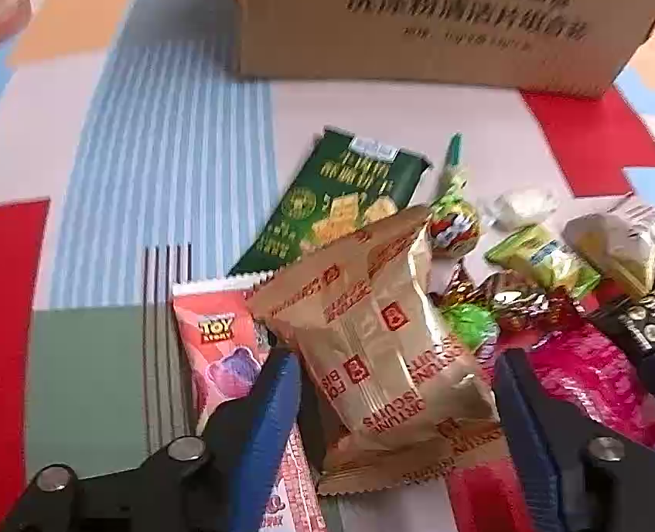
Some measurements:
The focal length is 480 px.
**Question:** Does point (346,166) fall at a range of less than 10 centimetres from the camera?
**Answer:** no

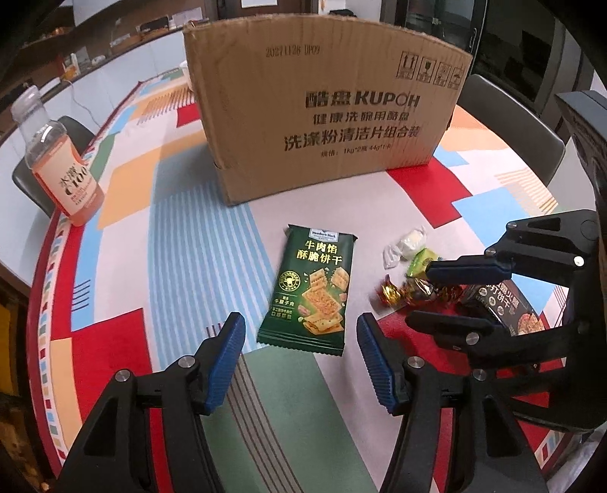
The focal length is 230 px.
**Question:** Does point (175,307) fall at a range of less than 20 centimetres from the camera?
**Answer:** yes

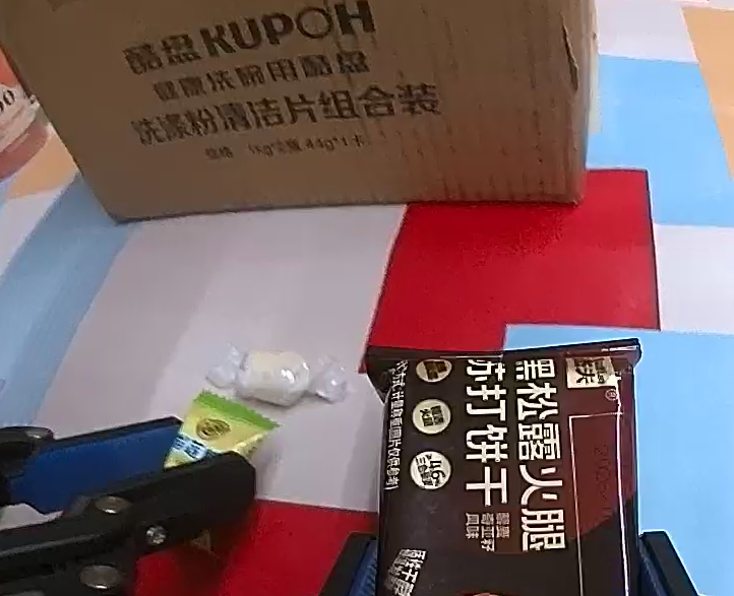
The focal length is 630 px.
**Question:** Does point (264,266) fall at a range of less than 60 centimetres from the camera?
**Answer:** yes

